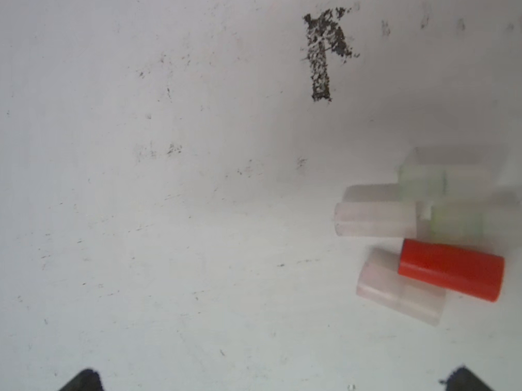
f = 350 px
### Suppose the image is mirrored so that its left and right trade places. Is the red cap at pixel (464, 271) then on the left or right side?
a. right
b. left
b.

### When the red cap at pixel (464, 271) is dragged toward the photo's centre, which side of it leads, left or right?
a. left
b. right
a.

